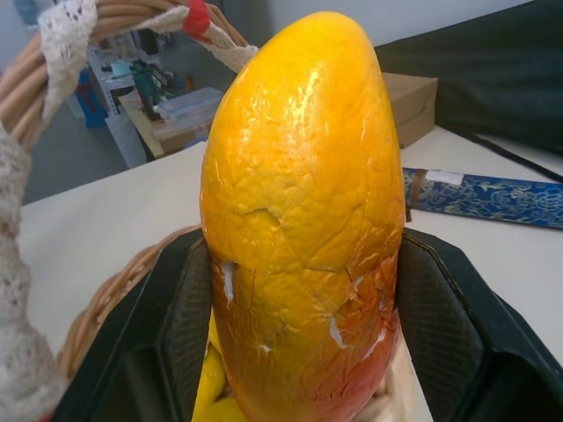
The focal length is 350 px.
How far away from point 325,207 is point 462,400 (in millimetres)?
42

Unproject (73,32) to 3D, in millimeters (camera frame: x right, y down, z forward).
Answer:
(-63, -55, 107)

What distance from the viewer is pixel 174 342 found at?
0.201 feet

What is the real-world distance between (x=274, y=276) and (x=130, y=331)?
0.029 meters

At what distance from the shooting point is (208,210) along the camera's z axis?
0.079m

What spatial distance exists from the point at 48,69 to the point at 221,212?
0.077 metres

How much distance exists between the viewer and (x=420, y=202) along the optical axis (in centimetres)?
43.4

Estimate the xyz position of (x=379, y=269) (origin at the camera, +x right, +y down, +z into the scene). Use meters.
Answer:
(0.023, 0.013, 0.077)

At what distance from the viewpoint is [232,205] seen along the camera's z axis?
0.241 feet

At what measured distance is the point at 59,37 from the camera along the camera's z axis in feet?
0.343

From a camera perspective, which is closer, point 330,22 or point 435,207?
point 330,22

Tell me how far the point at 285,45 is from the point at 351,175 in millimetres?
33

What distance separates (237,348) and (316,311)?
24 mm

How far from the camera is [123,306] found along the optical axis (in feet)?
0.210

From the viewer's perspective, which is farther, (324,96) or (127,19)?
(127,19)

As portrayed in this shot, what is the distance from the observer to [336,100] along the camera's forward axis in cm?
7.1

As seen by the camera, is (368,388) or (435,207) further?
(435,207)

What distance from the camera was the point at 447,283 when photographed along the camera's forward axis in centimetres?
6.6

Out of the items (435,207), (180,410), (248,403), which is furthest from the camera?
(435,207)

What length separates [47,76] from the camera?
0.104 meters

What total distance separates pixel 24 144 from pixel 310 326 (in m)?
0.097

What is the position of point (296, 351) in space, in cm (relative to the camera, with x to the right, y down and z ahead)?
(0.4, 3.1, 7.6)

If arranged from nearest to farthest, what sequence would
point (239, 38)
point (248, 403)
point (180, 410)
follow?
1. point (180, 410)
2. point (248, 403)
3. point (239, 38)
